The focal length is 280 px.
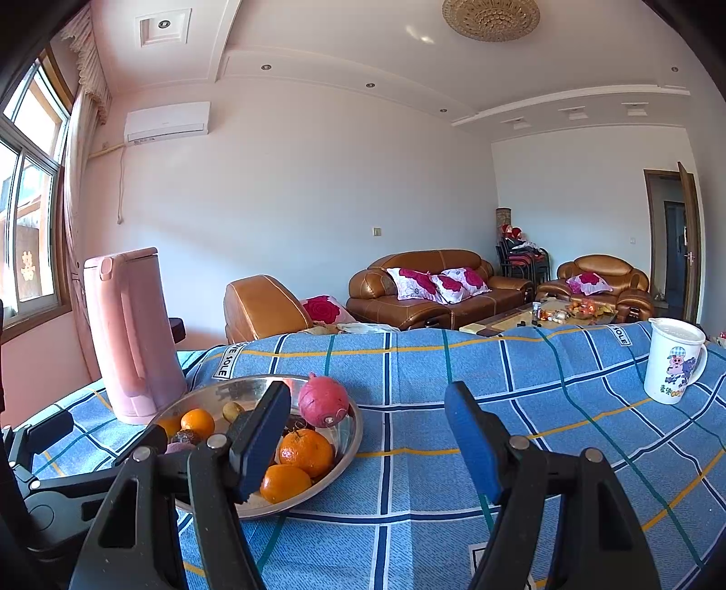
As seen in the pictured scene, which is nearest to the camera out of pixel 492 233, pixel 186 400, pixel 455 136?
pixel 186 400

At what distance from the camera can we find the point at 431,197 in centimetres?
323.2

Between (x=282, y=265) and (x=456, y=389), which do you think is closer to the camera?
(x=456, y=389)

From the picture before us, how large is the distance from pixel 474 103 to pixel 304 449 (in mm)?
4052

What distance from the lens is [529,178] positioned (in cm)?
344.5

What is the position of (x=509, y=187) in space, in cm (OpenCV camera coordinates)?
(234.6, -205.5, 380.8)

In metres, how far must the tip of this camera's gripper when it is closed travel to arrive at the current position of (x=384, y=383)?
0.216

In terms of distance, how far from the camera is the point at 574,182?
284.2cm

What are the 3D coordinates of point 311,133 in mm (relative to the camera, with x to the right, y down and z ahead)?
(-539, -1772, 2316)

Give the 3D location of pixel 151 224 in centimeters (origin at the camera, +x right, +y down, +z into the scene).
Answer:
(-176.7, -72.0, 170.1)

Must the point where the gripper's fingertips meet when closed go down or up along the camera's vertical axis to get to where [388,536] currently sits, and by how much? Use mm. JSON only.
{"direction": "down", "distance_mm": 120}

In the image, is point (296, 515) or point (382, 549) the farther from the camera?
point (296, 515)

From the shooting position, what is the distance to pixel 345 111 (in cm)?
244.4

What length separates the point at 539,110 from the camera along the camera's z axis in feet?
7.895

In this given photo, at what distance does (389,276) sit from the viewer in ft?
8.468

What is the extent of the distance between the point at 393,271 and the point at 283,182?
1.329 meters

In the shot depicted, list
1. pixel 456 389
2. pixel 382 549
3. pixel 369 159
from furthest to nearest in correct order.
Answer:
pixel 369 159 → pixel 382 549 → pixel 456 389

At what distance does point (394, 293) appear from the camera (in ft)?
8.215

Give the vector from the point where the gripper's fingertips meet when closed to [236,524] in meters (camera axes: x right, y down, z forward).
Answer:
(-0.032, 0.014, -0.083)

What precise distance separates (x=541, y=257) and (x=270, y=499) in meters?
4.166

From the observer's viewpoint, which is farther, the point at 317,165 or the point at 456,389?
the point at 317,165

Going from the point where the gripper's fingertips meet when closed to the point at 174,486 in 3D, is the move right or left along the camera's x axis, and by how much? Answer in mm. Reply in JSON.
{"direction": "left", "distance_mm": 60}

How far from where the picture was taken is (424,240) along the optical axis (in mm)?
3225

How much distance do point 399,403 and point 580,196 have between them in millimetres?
4276

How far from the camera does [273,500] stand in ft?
0.543

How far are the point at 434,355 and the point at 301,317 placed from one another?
972 millimetres

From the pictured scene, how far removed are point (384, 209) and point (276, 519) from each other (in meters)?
3.031
